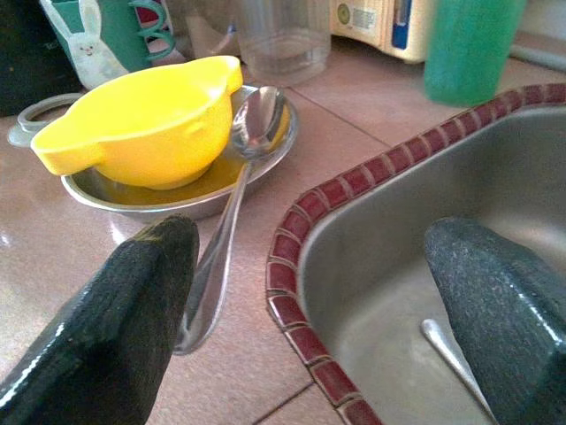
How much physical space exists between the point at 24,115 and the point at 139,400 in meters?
0.388

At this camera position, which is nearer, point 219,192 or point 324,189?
point 219,192

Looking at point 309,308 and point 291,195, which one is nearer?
point 309,308

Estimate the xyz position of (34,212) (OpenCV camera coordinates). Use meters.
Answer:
(-0.178, 0.003, 0.254)

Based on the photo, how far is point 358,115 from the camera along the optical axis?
29.6 centimetres

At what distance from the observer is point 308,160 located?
10.11 inches

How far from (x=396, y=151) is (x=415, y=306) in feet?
0.505

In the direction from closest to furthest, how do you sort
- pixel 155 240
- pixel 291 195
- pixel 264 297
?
pixel 155 240 → pixel 264 297 → pixel 291 195

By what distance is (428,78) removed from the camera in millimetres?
295

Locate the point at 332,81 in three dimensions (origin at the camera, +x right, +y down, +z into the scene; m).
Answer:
(0.050, -0.124, 0.345)

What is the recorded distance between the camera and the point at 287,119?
0.235 m

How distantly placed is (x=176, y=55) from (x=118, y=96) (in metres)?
0.155

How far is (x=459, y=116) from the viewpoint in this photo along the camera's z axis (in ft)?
0.912

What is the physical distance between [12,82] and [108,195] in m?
0.242

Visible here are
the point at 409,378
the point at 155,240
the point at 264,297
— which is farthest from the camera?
the point at 409,378

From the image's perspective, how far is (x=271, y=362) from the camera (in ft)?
0.503

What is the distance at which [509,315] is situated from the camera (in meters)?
0.066

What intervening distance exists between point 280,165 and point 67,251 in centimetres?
14.9

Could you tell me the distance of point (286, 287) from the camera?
0.604ft

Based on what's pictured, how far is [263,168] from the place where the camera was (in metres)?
0.212

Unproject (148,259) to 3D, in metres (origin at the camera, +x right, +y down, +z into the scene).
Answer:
(-0.026, 0.010, 0.069)

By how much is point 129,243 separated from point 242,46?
0.330 metres
